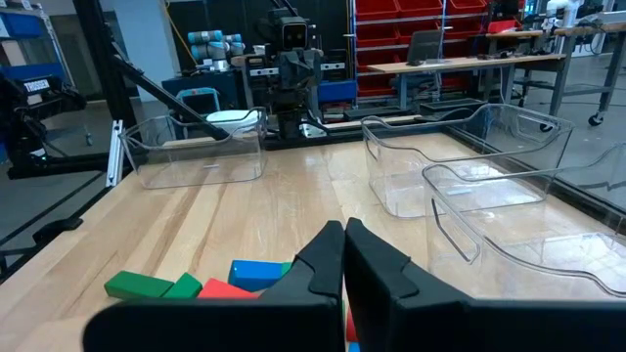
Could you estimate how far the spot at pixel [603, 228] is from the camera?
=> roughly 14.7in
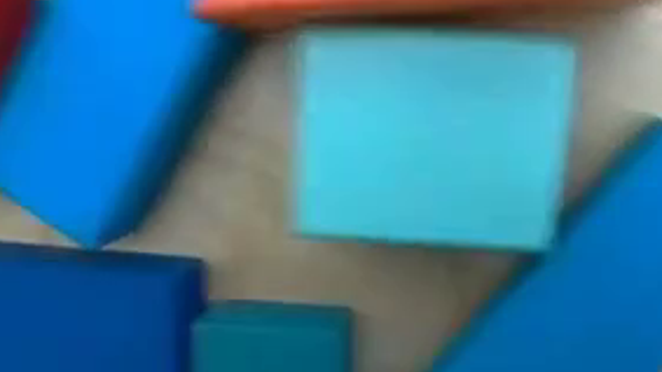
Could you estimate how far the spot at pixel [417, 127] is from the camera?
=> roughly 4.2in
